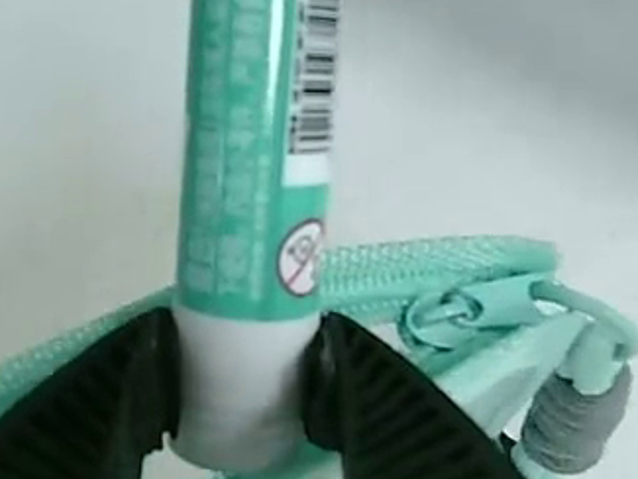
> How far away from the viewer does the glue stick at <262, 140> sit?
12.1 cm
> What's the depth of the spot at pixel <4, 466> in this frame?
9.6 cm
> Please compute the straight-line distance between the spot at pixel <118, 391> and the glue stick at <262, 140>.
3.9 cm
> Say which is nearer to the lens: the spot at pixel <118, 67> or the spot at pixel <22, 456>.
the spot at pixel <22, 456>
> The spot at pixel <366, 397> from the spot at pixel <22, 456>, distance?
4.2 cm
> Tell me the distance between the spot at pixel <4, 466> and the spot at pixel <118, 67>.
31.4 cm
